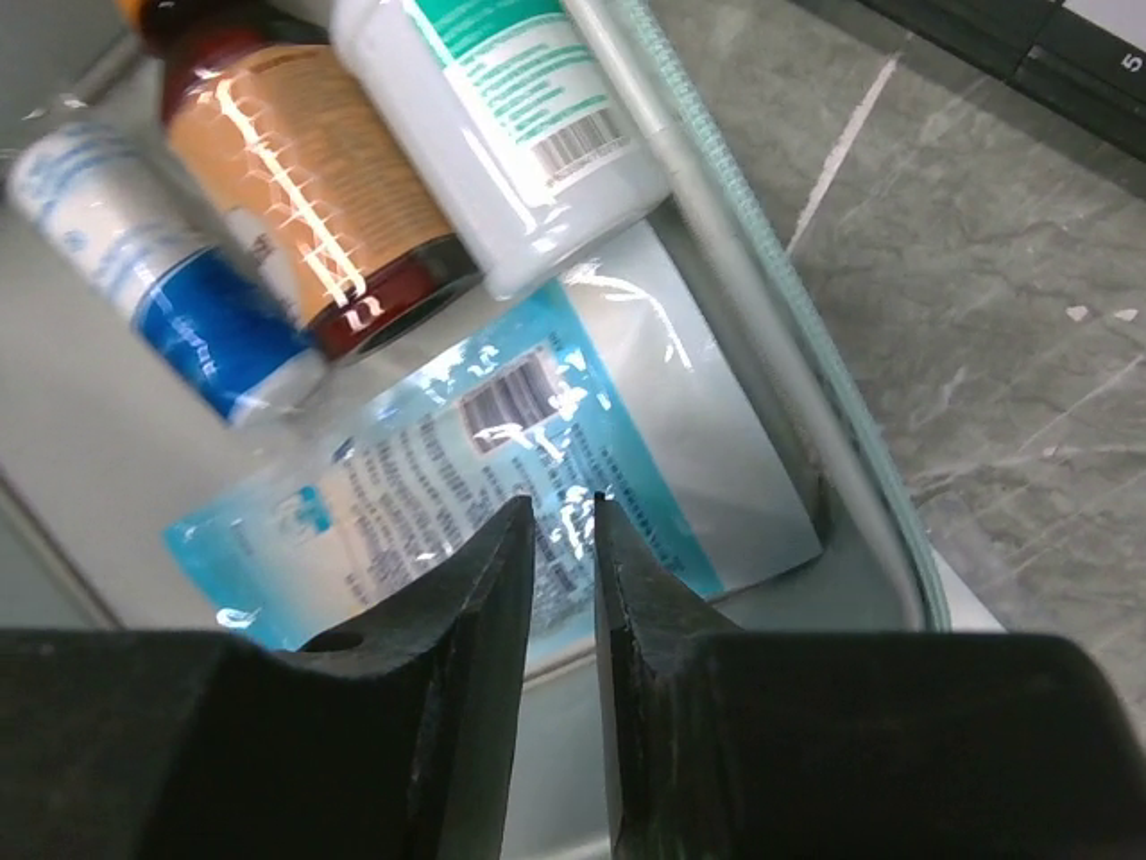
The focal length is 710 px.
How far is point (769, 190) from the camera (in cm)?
17.3
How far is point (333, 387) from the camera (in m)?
0.201
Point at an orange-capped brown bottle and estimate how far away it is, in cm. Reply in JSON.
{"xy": [269, 124], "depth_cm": 14.1}
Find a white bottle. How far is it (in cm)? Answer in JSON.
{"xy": [495, 97], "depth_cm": 12.9}
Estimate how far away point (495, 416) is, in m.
0.183
